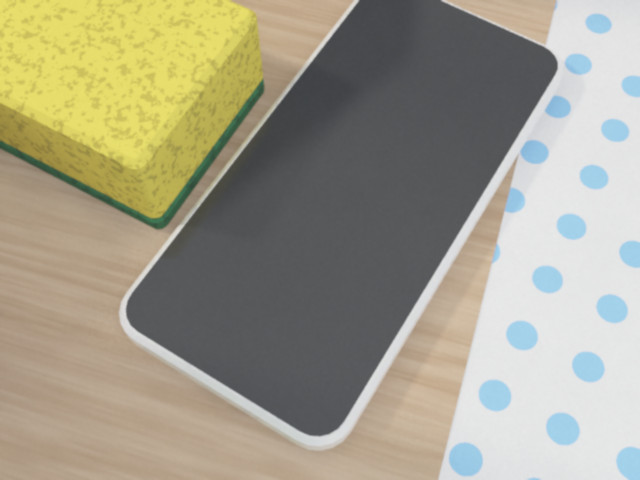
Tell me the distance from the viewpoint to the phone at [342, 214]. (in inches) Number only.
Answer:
10
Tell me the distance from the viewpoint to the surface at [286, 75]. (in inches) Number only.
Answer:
11
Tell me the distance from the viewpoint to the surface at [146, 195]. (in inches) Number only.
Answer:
9
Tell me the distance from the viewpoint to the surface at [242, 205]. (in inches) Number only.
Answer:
10
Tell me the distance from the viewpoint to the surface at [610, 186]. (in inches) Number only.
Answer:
10
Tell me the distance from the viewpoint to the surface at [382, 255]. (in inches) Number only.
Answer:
9
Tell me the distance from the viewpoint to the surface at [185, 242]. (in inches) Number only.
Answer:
9
